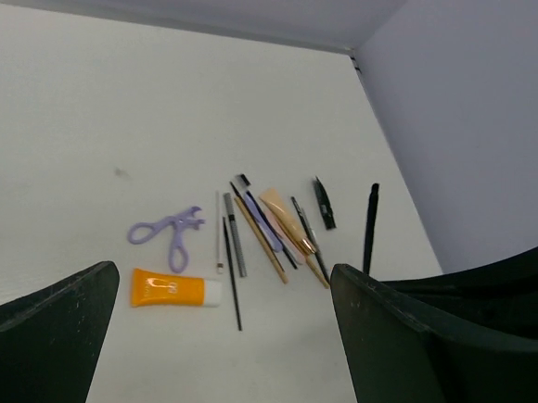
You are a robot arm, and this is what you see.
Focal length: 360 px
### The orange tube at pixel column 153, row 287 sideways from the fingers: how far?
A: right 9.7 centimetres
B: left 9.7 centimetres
B

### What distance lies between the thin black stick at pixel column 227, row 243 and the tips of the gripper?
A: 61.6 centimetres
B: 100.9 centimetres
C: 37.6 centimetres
C

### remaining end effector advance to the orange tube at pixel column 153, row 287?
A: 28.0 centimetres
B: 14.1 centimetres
B

